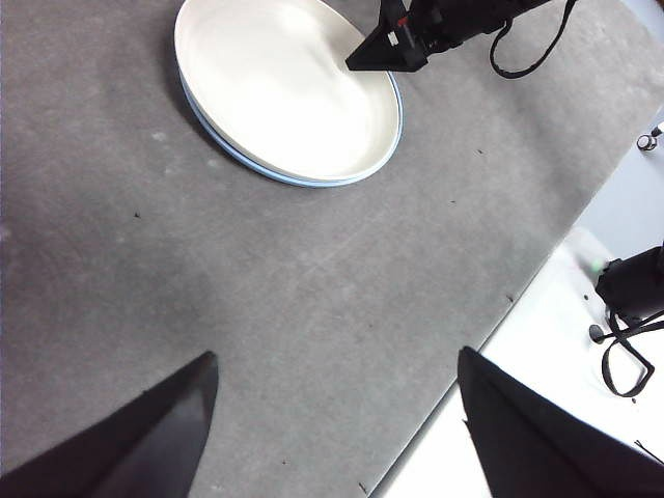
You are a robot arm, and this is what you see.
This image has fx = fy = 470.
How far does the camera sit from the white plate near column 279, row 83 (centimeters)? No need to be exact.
Maybe 43 cm.

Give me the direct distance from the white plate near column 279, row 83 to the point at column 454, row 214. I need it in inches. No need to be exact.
roughly 8 in

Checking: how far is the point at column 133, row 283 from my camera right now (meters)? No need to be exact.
It's roughly 0.32 m from the lens.

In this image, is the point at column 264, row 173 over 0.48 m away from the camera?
no

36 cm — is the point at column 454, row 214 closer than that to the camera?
no

